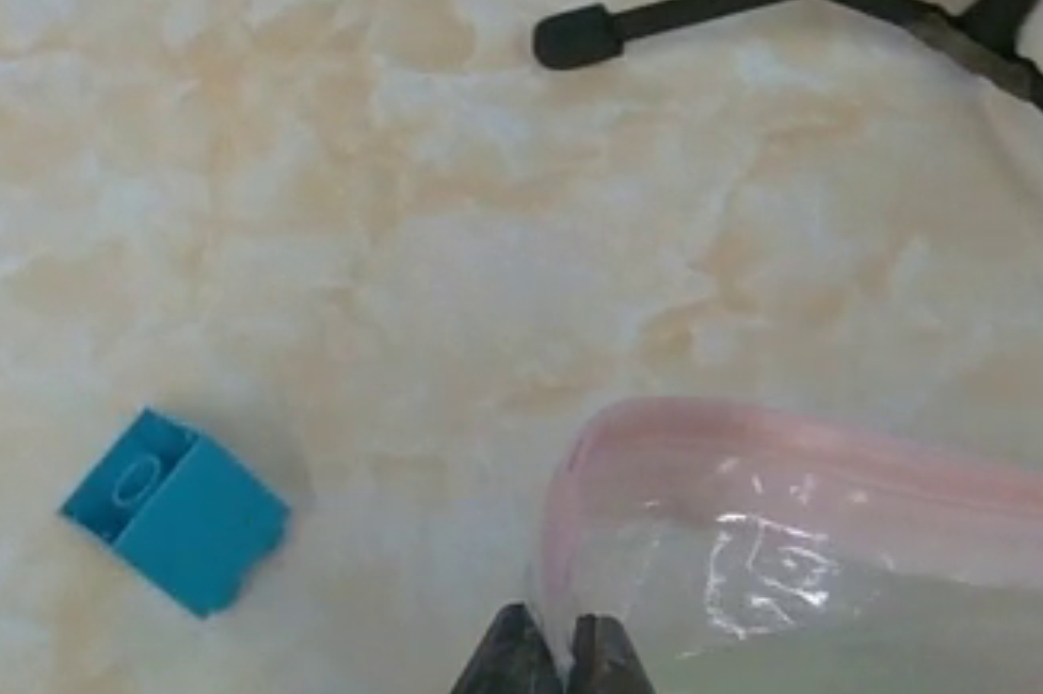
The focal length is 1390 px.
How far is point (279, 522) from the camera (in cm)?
30.9
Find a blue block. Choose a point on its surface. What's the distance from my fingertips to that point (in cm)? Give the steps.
Where the fingertips would meet: pixel (556, 654), depth ≈ 14.9 cm
Blue block: pixel (177, 506), depth ≈ 29.3 cm
Ahead = object depth - fingertip depth = 29.3 - 14.9 = 14.4 cm
Right of the fingertips ≈ -8.0 cm
Down from the fingertips ≈ -1.2 cm
Total distance = √(ahead² + right² + down²) = √(14.4² + (-8.0)² + (-1.2)²) = 16.5 cm
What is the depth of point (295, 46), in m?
0.355
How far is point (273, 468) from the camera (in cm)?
32.5
